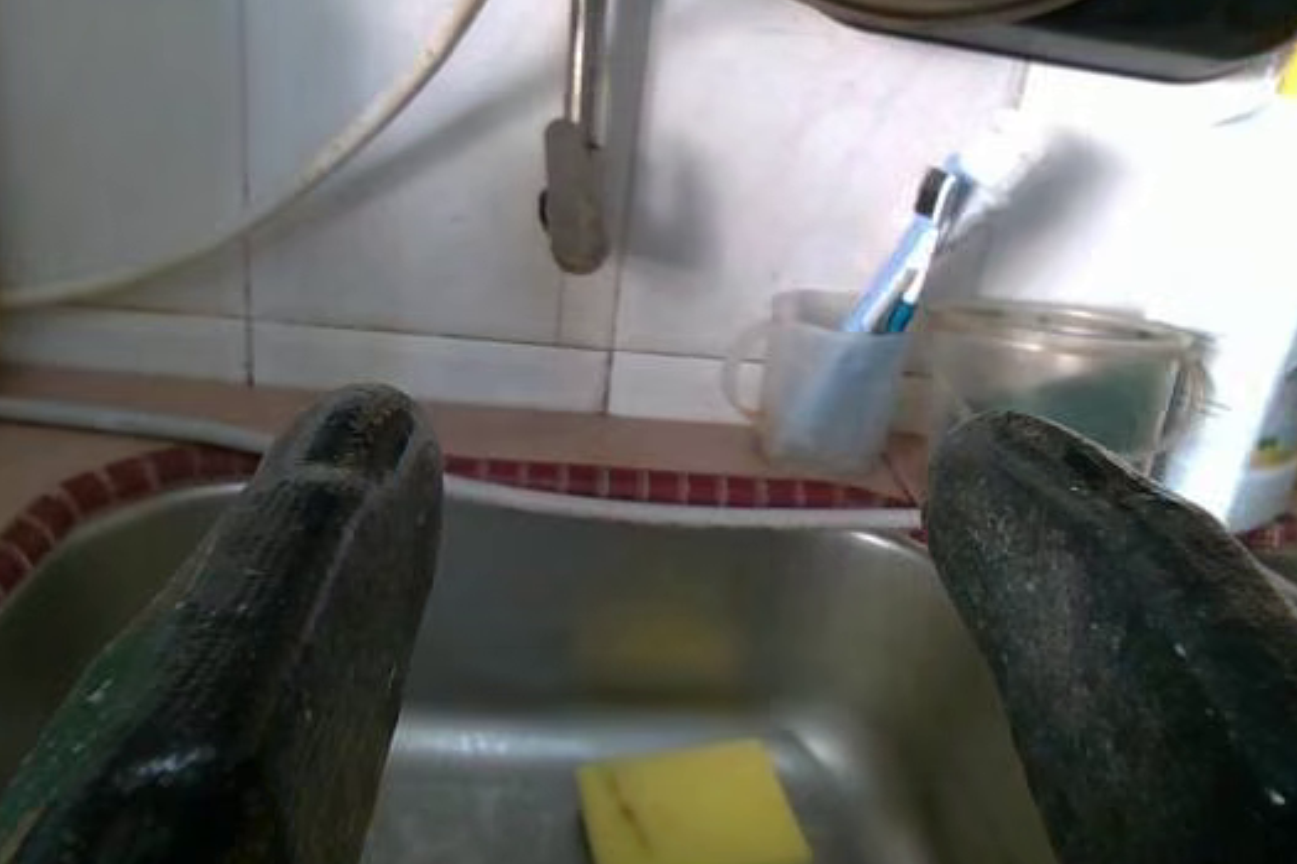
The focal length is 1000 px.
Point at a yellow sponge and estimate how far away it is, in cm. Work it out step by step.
Pixel: (691, 825)
Edges: (586, 842), (796, 812)
Size in the image = √((796 − 586)² + (842 − 812)²) = 212 px
True size ≈ 10.0 cm
Depth = focal length × true size ÷ size in the image = 1000 × 10.0 ÷ 212 = 47.2 cm
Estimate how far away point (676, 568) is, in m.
0.476
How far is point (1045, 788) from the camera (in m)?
0.080
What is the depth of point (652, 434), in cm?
52.7
